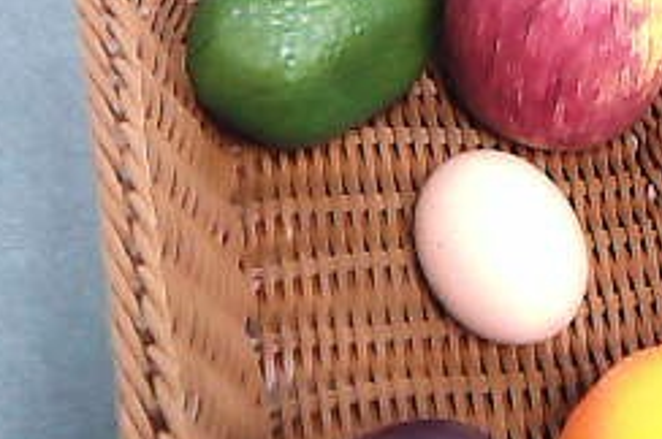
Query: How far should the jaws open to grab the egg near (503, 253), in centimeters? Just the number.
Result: 4.3
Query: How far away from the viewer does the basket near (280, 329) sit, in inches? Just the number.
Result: 13.2
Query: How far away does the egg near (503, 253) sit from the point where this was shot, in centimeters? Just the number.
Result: 31.9
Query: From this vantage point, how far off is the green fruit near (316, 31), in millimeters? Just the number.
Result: 331
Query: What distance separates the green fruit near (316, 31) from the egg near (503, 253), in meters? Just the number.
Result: 0.079
